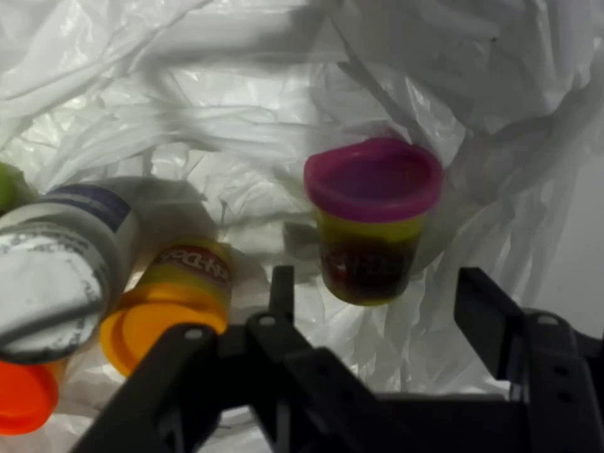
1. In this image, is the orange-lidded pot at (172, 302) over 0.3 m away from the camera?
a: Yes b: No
b: No
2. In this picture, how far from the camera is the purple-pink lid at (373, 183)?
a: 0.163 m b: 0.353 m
a: 0.163 m
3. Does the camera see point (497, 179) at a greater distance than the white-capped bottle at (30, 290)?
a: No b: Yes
b: Yes
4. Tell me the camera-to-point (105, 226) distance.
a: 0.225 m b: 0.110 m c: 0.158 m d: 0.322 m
c: 0.158 m
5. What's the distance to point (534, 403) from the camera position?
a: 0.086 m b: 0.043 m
a: 0.086 m
